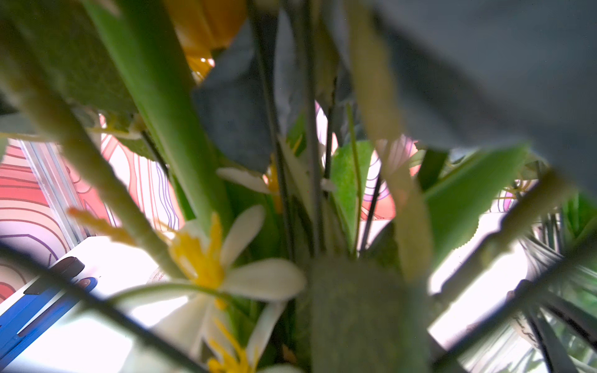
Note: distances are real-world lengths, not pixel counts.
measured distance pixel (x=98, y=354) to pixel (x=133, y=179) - 0.342 meters
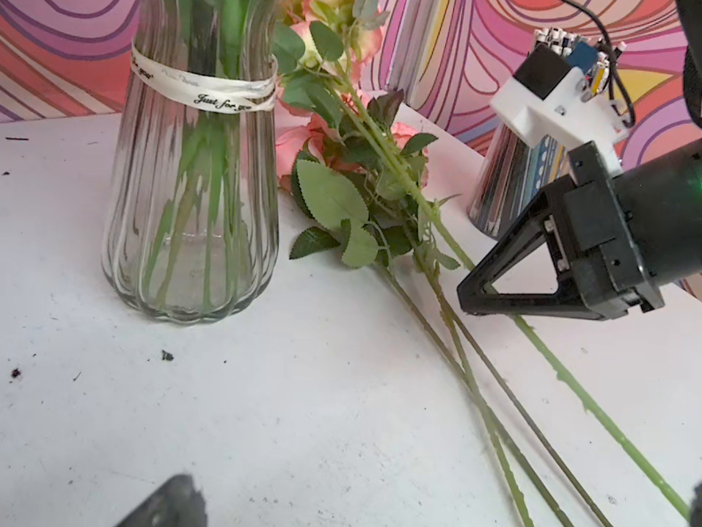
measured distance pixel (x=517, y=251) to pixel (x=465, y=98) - 0.529 meters
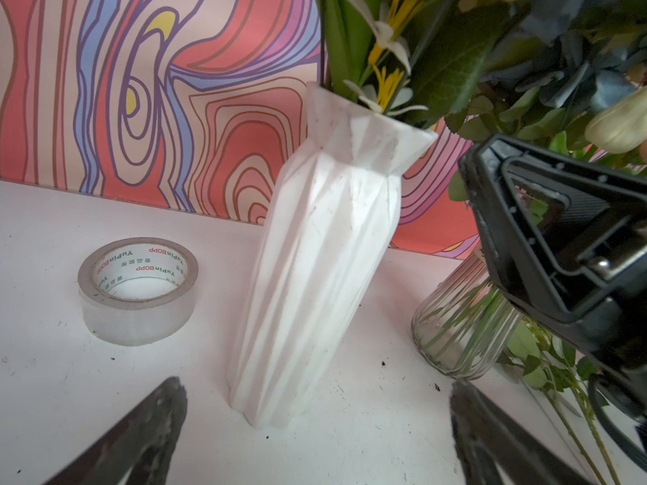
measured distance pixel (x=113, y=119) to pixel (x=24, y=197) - 0.144 meters
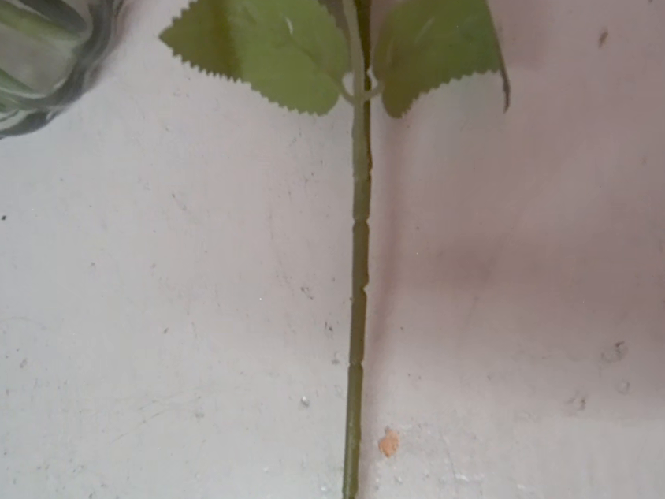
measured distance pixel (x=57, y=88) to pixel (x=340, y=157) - 0.095 meters
